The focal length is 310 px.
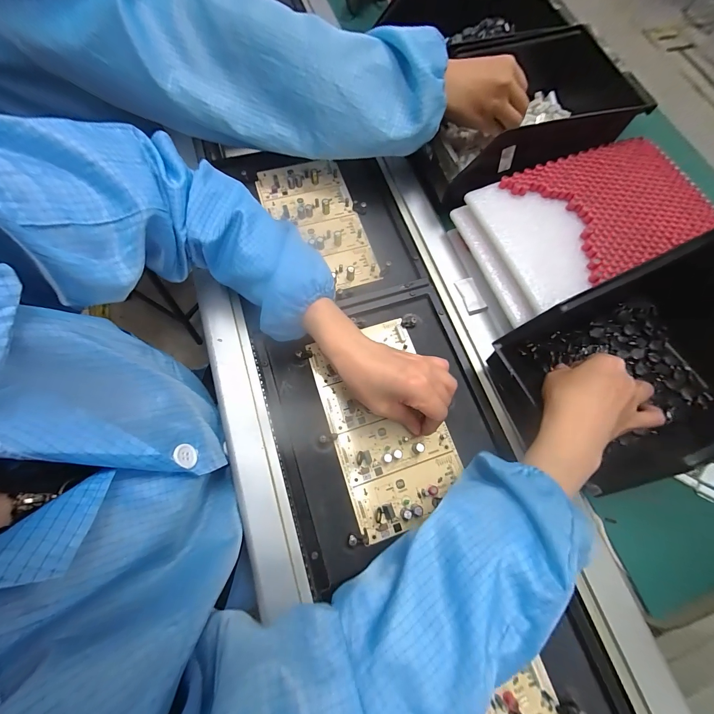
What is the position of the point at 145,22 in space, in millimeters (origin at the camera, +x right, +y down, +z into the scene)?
(-222, -351, 321)

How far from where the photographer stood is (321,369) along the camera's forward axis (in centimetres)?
36.2

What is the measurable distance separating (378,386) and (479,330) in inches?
7.01

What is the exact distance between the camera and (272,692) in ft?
0.490

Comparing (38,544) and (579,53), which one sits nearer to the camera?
(38,544)

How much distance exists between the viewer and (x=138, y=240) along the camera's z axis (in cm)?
23.9

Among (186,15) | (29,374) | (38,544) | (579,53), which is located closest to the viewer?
(38,544)

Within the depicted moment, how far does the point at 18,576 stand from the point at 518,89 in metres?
0.582

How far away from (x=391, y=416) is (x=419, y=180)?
1.102ft

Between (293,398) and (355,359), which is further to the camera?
(293,398)

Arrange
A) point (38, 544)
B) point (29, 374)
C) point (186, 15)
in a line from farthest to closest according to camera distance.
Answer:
1. point (186, 15)
2. point (29, 374)
3. point (38, 544)

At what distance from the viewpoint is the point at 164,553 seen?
0.216 meters

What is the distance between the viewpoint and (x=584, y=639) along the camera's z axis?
0.939ft

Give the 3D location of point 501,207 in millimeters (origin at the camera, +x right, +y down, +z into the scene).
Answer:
(166, -171, 351)

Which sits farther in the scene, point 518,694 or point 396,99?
point 396,99

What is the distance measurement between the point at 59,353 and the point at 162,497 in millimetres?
116

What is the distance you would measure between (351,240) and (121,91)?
0.330 meters

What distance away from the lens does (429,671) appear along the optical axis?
0.552ft

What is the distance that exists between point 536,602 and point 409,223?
1.347 ft

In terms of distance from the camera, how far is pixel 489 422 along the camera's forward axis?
1.151 feet

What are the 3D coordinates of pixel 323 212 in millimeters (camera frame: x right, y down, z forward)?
(-47, -203, 429)

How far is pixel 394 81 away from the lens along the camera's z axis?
13.48 inches

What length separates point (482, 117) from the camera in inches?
15.16
